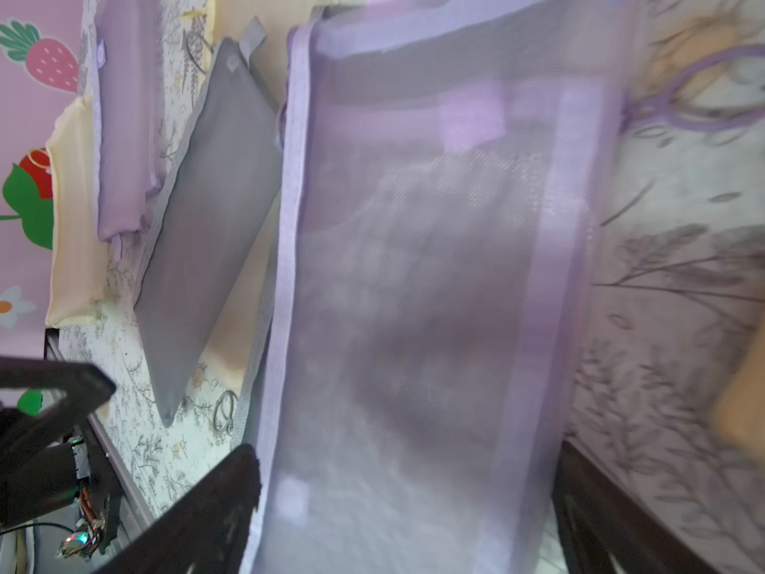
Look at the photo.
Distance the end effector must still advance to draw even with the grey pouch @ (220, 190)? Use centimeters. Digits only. 14.4
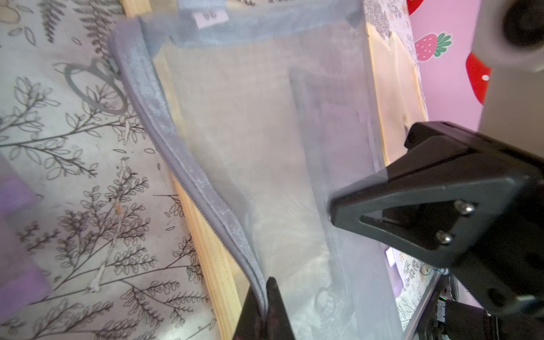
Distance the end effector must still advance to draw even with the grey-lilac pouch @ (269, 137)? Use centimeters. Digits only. 8.3
